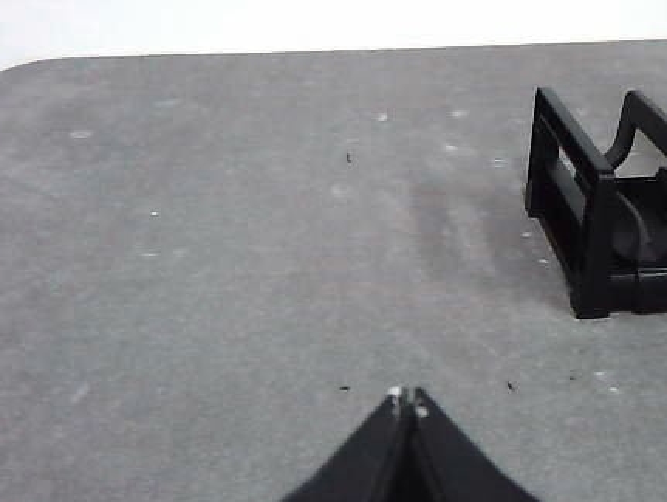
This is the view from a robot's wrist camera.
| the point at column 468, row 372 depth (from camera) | 12.2 inches. |
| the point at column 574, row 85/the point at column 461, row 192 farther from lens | The point at column 574, row 85. |
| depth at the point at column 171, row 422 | 11.7 inches. |
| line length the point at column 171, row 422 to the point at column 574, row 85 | 19.0 inches. |
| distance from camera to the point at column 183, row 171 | 20.1 inches. |
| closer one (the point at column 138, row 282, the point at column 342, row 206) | The point at column 138, row 282. |
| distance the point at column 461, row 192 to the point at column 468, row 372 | 7.0 inches. |
